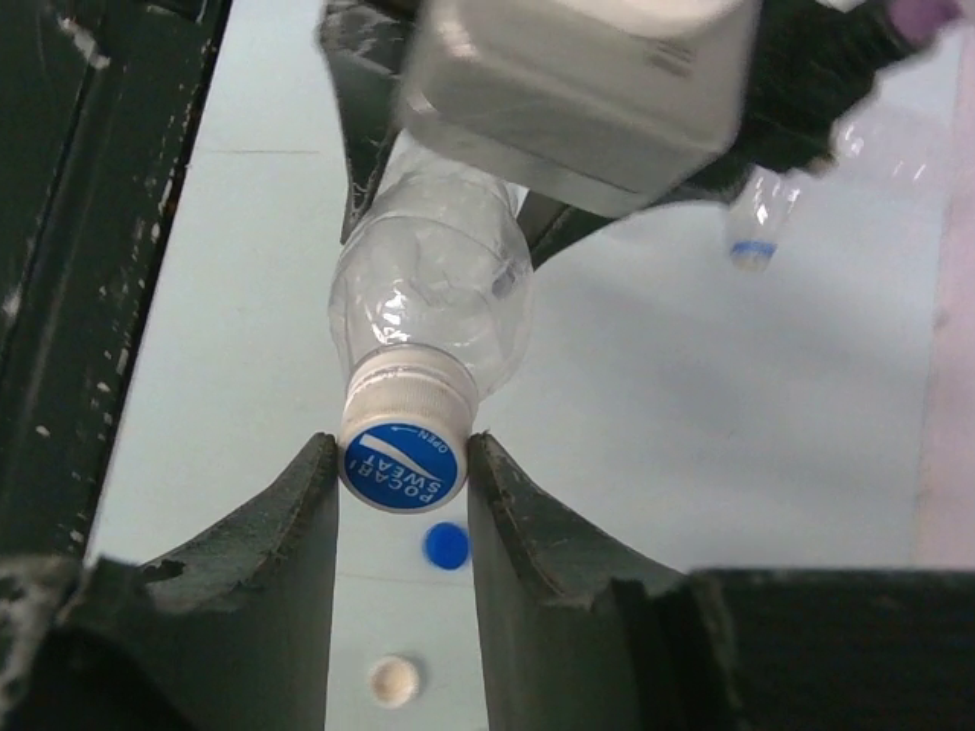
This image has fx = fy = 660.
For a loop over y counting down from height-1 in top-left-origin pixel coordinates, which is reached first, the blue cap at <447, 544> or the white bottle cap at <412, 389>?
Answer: the blue cap
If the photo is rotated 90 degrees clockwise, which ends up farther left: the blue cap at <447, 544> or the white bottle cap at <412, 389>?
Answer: the blue cap
